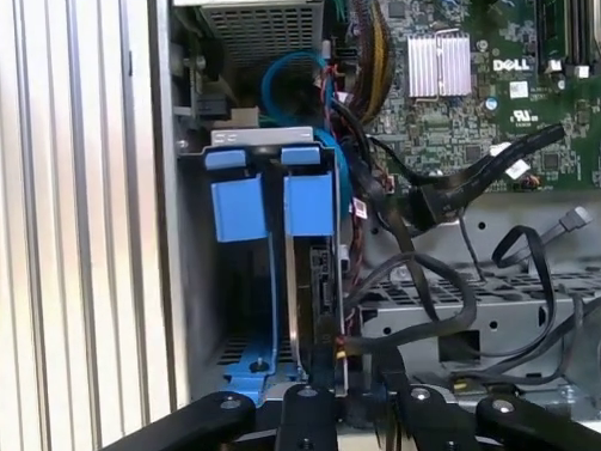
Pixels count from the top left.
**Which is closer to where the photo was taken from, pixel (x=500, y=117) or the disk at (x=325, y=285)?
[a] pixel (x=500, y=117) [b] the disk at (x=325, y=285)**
[b]

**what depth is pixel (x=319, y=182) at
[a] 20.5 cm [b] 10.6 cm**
[a]

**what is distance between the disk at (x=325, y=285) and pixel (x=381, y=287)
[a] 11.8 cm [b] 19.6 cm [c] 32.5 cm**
[a]

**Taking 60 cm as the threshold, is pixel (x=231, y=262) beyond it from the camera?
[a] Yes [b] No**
[b]

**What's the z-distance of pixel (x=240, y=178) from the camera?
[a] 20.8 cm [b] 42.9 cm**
[a]

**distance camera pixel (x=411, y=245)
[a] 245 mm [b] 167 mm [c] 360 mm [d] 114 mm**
[a]

